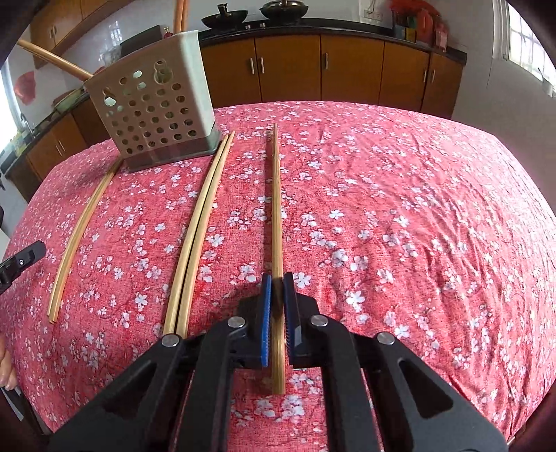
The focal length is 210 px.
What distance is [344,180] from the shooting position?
18.7 cm

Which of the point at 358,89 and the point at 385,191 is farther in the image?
the point at 358,89

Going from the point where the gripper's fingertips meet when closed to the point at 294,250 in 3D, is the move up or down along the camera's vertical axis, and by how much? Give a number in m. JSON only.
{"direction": "up", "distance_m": 0.020}

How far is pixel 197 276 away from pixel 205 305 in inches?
0.88

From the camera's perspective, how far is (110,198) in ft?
0.669

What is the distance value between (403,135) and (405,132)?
12 millimetres

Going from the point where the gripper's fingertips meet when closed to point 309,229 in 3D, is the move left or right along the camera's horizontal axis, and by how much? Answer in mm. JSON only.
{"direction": "right", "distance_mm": 22}

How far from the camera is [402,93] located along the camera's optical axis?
3.627ft

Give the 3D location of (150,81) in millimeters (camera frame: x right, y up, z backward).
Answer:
(-123, 141, -147)

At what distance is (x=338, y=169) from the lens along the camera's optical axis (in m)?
0.198

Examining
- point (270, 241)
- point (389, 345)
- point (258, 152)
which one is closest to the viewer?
point (389, 345)

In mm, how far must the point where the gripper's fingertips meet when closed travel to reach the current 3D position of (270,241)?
35

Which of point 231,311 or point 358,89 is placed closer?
point 231,311

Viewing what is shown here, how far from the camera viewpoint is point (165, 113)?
7.12 inches

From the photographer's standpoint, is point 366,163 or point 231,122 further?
point 231,122

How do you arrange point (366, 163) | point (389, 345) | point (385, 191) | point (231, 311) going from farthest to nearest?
point (366, 163) > point (385, 191) > point (231, 311) > point (389, 345)

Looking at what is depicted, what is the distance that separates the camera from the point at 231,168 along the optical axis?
20.9 cm

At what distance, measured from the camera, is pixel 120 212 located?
0.186 metres

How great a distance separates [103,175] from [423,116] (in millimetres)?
561

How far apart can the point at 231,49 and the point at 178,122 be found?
116.2 cm

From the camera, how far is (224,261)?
14.4 centimetres

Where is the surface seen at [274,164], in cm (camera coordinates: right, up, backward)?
(-0.3, 5.9, -20.2)

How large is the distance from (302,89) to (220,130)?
46.33 inches

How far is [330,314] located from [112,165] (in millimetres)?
341

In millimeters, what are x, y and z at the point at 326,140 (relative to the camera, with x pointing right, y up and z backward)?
(57, 99, -232)

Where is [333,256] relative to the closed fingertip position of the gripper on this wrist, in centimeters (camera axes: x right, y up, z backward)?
(3.7, 1.6, -1.1)

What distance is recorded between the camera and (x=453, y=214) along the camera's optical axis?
0.499 ft
